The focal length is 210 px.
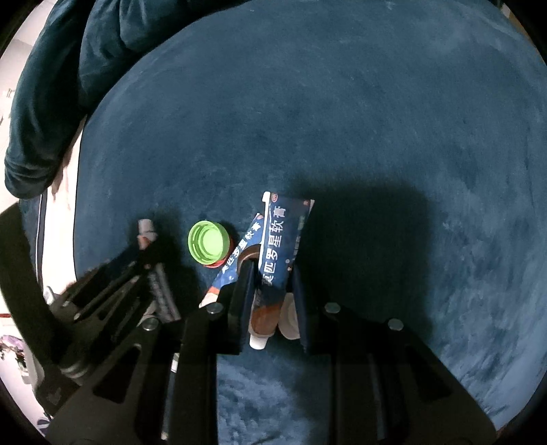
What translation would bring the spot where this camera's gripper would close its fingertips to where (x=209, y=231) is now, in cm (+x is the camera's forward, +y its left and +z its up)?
(2.3, 4.6, 2.6)

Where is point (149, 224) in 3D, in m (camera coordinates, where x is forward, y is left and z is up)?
(0.179, 0.116, -0.006)

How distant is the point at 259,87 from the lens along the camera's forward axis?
0.162 meters

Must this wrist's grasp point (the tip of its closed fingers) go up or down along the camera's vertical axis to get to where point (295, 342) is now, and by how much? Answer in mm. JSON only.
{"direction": "down", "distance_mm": 48}

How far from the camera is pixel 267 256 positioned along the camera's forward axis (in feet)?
0.347

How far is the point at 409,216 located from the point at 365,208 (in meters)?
0.030

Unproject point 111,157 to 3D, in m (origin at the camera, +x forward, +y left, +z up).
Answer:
(0.252, 0.249, 0.094)

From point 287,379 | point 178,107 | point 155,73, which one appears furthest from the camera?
point 155,73

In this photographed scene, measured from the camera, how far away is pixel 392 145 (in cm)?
11.6

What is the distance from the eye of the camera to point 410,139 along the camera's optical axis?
111mm

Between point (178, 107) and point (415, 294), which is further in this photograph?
point (178, 107)

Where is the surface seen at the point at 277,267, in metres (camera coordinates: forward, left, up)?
(0.107, -0.004, -0.026)

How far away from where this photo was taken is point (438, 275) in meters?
0.096

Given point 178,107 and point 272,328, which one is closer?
point 272,328

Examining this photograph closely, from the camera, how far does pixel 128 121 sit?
24.6cm

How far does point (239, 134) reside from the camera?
16.3cm

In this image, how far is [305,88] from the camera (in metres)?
0.145

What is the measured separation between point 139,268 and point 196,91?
18.8cm

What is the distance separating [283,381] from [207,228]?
5.17 inches

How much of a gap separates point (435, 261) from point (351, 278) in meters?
0.057

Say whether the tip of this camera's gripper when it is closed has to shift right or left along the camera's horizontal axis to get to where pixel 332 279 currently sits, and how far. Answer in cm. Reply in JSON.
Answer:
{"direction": "right", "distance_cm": 3.8}

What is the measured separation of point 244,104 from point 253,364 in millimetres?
215

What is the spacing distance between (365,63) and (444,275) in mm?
171

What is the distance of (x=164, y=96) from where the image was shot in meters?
0.215

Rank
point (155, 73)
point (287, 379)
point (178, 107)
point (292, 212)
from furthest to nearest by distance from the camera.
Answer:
point (155, 73) > point (178, 107) > point (287, 379) > point (292, 212)

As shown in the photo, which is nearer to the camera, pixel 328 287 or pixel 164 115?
pixel 328 287

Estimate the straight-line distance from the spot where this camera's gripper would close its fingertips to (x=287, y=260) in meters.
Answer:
0.029
